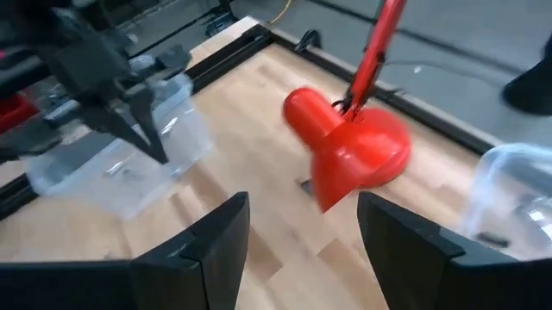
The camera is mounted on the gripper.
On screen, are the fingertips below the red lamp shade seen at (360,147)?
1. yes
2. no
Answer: 1
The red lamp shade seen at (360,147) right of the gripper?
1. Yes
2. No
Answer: 1
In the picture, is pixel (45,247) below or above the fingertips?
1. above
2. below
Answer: 2
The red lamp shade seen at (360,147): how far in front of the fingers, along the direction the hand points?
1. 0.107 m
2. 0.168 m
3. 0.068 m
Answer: 2
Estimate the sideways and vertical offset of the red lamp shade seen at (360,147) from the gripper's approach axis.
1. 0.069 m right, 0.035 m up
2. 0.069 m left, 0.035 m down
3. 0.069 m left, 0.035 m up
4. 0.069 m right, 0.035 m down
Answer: 4
